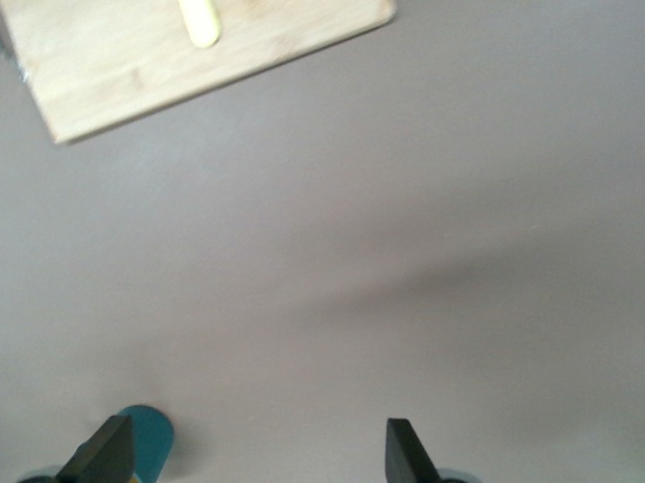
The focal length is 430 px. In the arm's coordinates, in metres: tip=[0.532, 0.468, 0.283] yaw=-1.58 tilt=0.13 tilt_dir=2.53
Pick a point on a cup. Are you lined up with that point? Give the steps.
Cup: pixel (148, 447)
Spot straight below the gripper: (301, 265)
Error right in the picture ≈ -0.157 m
Error up in the picture ≈ -0.182 m
Picture right, in the arm's axes = (cos(yaw), sin(yaw)) = (cos(-1.58), sin(-1.58)) = (-0.009, -1.000)
Picture up, in the arm's axes = (-sin(yaw), cos(yaw)) = (1.000, -0.009)
Move = error right * picture right + error up * picture up = -0.157 * (-0.009, -1.000) + (-0.182) * (1.000, -0.009) = (-0.181, 0.159) m
Target = tip + move = (0.532, 0.468) + (-0.181, 0.159) = (0.351, 0.627) m
Length of the move = sqrt((-0.181)^2 + 0.159^2) = 0.241 m
Lined up (within 0.02 m)? 0.241 >= 0.02, so no
